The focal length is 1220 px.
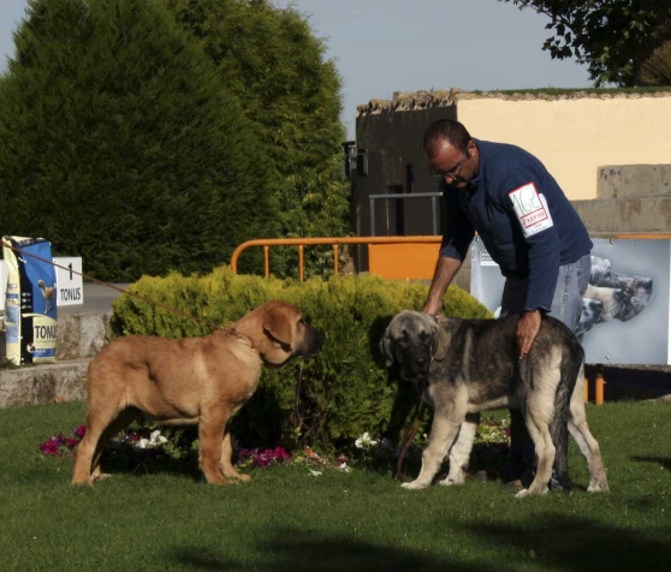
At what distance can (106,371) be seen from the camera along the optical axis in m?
8.02

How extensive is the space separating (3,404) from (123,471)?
14.1ft

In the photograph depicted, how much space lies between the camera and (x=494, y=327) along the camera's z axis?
24.1 feet

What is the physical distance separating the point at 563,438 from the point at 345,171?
22992 millimetres

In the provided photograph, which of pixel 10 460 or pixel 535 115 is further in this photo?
pixel 535 115

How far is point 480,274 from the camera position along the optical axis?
12.6 m

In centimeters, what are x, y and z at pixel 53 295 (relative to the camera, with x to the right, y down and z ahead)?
(-307, 10, 1334)

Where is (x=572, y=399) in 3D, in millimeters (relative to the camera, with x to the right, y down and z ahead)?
(1436, 687, 7396)

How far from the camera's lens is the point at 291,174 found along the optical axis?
29491mm

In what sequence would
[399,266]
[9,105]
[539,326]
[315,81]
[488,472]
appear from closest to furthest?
[539,326]
[488,472]
[399,266]
[9,105]
[315,81]

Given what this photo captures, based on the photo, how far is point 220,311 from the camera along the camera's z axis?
9250mm

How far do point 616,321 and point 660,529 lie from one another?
241 inches

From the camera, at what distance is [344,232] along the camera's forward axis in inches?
1180

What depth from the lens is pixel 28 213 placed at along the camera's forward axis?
21.0m

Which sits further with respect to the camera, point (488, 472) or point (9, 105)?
point (9, 105)

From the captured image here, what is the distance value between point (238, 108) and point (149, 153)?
10.2 ft

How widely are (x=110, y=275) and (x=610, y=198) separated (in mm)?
9118

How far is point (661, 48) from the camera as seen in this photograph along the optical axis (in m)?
25.9

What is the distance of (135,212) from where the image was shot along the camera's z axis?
2182 cm

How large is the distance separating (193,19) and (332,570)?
26.2 m

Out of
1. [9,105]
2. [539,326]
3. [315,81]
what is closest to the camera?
[539,326]

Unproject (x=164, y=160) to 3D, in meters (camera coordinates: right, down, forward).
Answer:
(-3.08, -2.26, 21.98)

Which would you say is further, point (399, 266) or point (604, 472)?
point (399, 266)
